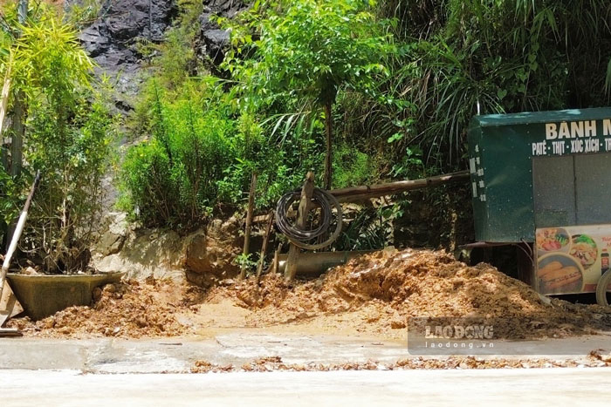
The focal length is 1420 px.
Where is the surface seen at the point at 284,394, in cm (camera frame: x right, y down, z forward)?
(-10, 90, 673)

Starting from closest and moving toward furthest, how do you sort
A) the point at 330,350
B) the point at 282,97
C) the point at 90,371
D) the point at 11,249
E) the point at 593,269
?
the point at 90,371
the point at 330,350
the point at 11,249
the point at 593,269
the point at 282,97

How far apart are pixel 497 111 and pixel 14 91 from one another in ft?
22.2

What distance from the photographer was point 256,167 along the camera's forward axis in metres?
19.6

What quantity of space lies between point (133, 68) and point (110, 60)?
22.3 inches

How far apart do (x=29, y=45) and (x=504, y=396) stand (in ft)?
32.9

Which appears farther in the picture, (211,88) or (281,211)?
(211,88)

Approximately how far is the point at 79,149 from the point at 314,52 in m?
3.17

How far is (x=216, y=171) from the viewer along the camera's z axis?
19.8 meters

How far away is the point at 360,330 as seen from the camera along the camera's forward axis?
1391 cm

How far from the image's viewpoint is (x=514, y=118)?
16.3m

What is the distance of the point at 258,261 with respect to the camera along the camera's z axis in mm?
18016

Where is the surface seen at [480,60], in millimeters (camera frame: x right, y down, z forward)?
(2500, -2045, 20312)

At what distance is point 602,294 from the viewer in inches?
623

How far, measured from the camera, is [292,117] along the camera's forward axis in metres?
20.6

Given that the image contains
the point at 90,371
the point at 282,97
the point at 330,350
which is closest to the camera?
the point at 90,371

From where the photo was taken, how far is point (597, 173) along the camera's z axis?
16.3 meters

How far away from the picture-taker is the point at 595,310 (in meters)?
15.3

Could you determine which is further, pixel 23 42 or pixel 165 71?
pixel 165 71

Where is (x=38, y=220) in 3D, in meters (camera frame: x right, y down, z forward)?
(-2.84, 0.19, 15.14)

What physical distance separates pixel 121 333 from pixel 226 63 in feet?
20.6

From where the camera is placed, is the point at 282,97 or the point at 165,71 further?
the point at 165,71

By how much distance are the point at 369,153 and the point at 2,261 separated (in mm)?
7230
